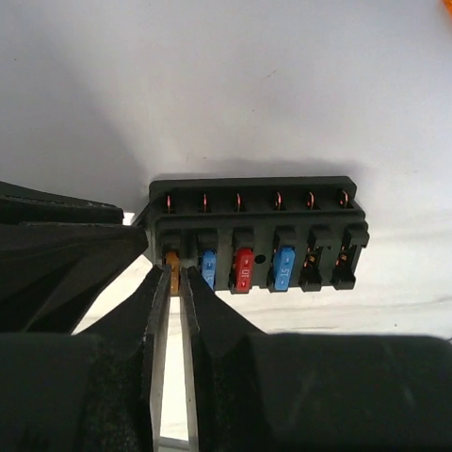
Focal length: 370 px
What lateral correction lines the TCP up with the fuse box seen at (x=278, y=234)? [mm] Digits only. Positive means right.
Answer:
45
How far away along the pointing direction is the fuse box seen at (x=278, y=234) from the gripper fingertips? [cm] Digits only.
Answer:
1.2
